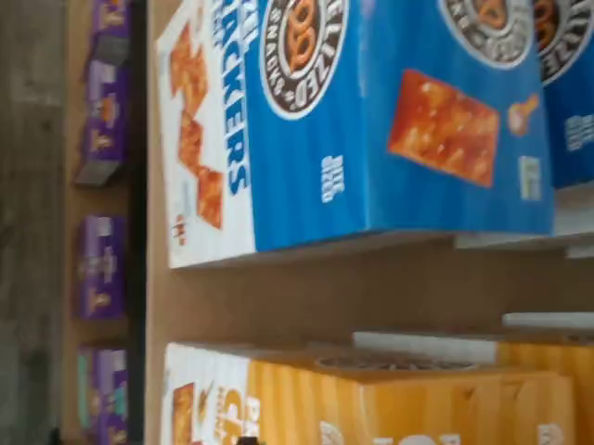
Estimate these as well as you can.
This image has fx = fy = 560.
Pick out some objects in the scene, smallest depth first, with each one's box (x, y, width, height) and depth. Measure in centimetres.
1. yellow cracker box: [161, 344, 414, 101]; 16.2 cm
2. blue cracker box: [156, 0, 397, 267]; 19.3 cm
3. yellow cracker box: [355, 327, 239, 118]; 22.6 cm
4. blue cracker box: [535, 0, 59, 188]; 22.9 cm
5. purple box: [97, 349, 31, 96]; 73.4 cm
6. purple box: [75, 215, 49, 104]; 75.1 cm
7. purple box: [75, 60, 52, 125]; 77.2 cm
8. purple box: [90, 0, 40, 65]; 79.5 cm

